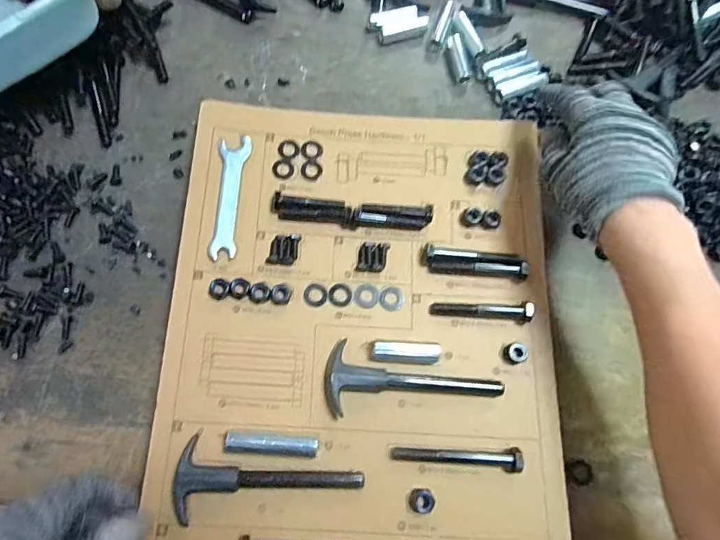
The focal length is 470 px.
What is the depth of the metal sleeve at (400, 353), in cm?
36.1
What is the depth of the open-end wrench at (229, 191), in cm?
39.3
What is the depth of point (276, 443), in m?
0.329
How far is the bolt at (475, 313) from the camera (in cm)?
36.8
